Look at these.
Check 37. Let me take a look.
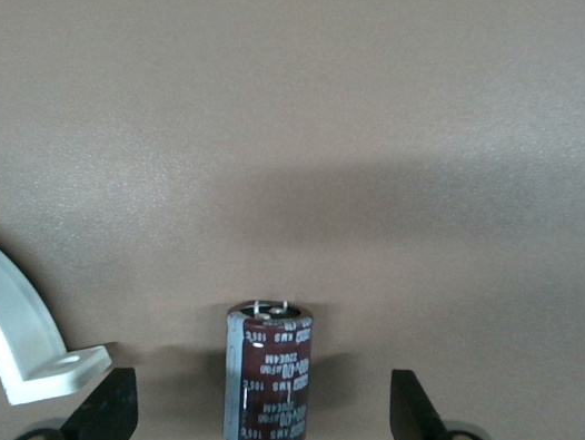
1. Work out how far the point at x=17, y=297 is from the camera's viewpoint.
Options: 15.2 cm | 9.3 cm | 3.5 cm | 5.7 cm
15.2 cm
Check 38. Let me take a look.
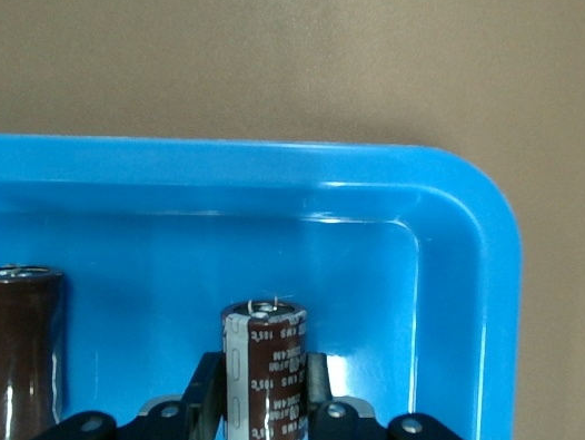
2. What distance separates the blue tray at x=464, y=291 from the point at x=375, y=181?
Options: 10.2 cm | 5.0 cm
5.0 cm
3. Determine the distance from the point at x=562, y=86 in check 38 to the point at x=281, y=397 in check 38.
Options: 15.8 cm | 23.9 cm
15.8 cm
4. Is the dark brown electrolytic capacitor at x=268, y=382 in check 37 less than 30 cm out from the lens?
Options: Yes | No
Yes
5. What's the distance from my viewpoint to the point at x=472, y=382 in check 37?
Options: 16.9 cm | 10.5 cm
16.9 cm
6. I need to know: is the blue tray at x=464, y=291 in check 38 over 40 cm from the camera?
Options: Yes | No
No
